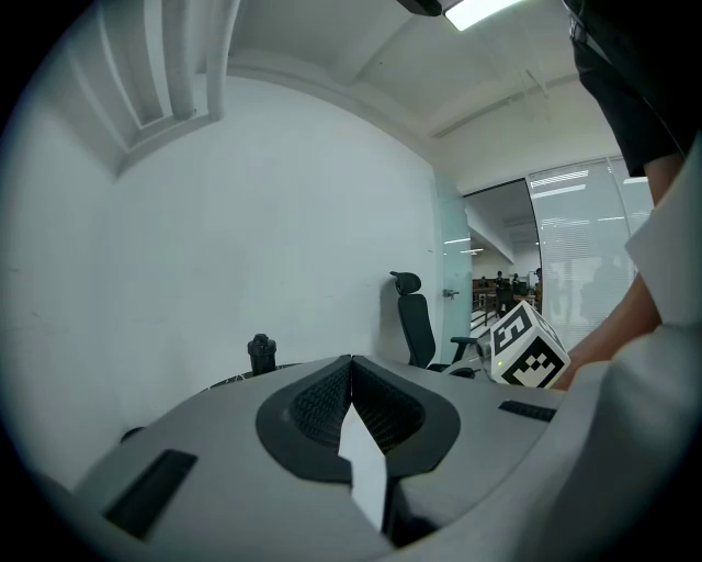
please estimate depth for the point at [411, 133]
Answer in cm. -> 139.7 cm
What's nearer the camera in this picture, the point at [454, 215] or the point at [287, 168]? -> the point at [287, 168]
Let me know whether the point at [252, 242] is farther from the camera than 33 cm. -> yep
Report the depth value at the point at [364, 192]. Answer in cm. -> 105.0 cm
depth from camera for the point at [386, 131]
Answer in cm. -> 118.5 cm
How far does the camera sit from the point at [455, 147] (cm)? -> 155.5 cm
